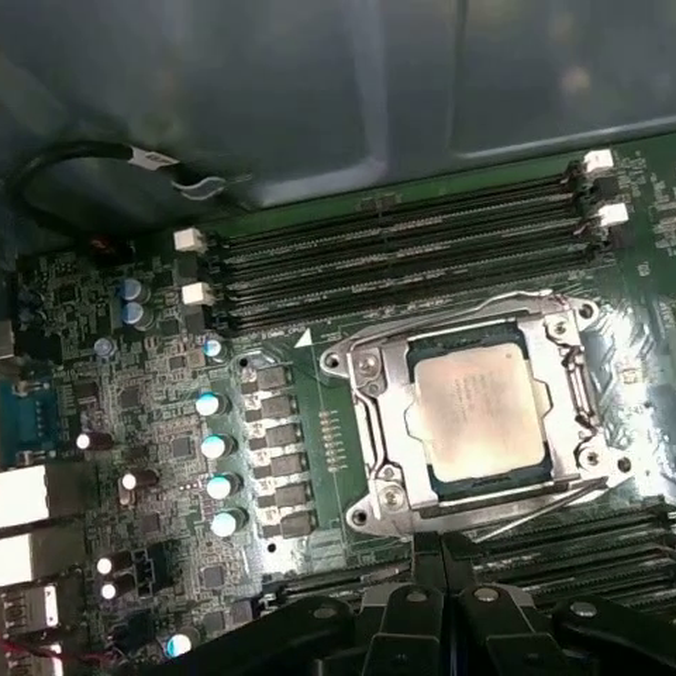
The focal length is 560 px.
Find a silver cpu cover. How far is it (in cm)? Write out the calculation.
Location: (473, 414)
Opposite edges: (361, 438), (590, 389)
Apparent span = √((590 − 361)² + (438 − 389)²) = 234 px
Real span ≈ 8.2 cm
Depth = focal length × real span ÷ apparent span = 560 × 8.2 ÷ 234 = 19.6 cm
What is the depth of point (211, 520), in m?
0.195
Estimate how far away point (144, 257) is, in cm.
21.1
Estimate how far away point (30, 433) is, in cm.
19.1
